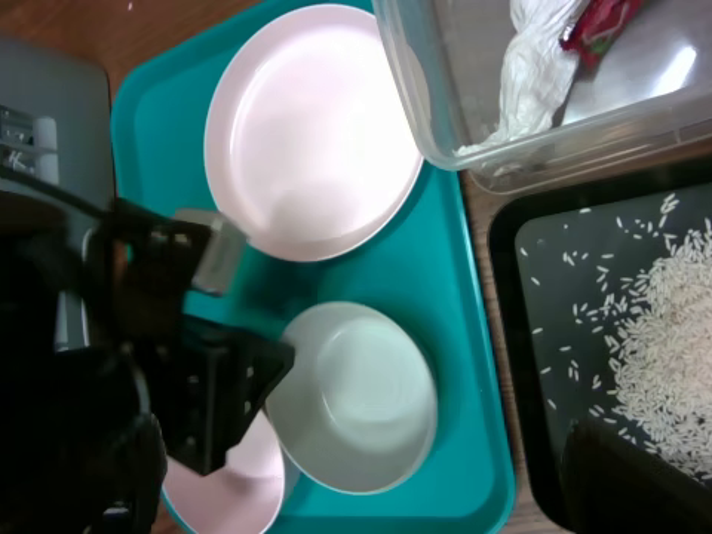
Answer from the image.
**I wonder if the spot at pixel 22,229 is further away from the camera than the spot at pixel 433,137. Reply YES or NO.**
NO

**From where this photo was taken, how far away is the spot at pixel 356,224, in centimetres?**
Around 34.9 cm

**What's the distance to the spot at pixel 322,470 from the camera position, in centimetres?**
Around 31.7 cm

**Report the point-to-point distance between the spot at pixel 322,470 and the spot at pixel 22,229. In centimetres, please.**
Around 22.9 cm

**How far into the scene is the spot at pixel 147,307, counting from the camera, in centimetres?**
Around 24.3 cm

**Please report the distance between the lens and the spot at pixel 543,410. In centimetres, please.**
Around 29.8 cm

**Please tell me the depth of the spot at pixel 565,367 as seen from the camera. In centimetres, please.**
Around 29.3 cm

**Roughly how far is the spot at pixel 147,307 from the spot at pixel 565,367 in the actual scene, in centimetres?**
Around 24.2 cm

